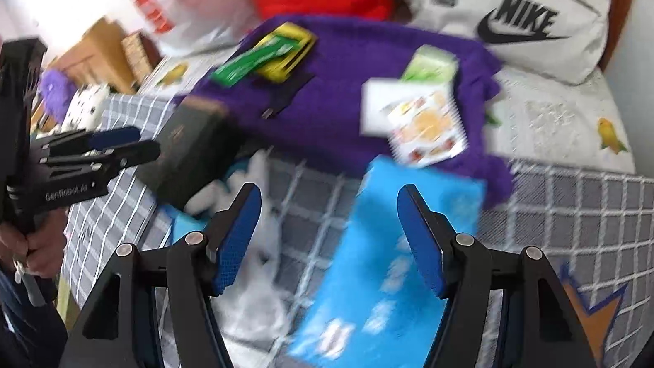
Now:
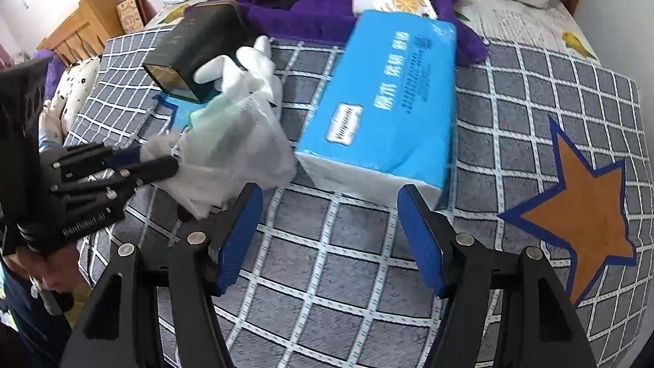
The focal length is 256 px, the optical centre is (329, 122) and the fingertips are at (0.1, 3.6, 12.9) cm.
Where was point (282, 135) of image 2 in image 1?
[278, 298]
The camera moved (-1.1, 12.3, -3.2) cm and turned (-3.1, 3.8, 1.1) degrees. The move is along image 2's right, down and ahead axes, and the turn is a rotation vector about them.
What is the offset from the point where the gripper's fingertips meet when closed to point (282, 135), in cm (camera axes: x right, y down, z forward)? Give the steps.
Same point in image 1: (278, 298)
Lens distortion: too large to triangulate
Depth ≈ 21.2 cm
Right of the camera = (x - centre x) × depth / focal length = (282 - 329) × 21.2 / 256 = -3.9 cm
Down from the camera = (y - centre y) × depth / focal length = (135 - 122) × 21.2 / 256 = 1.1 cm
From the fingertips = (right, down, depth) - fingertips = (-3.9, 1.1, 21.2) - (0.1, 3.6, 12.9) = (-4.0, -2.5, 8.3) cm
Is that point where the fingertips would close? no
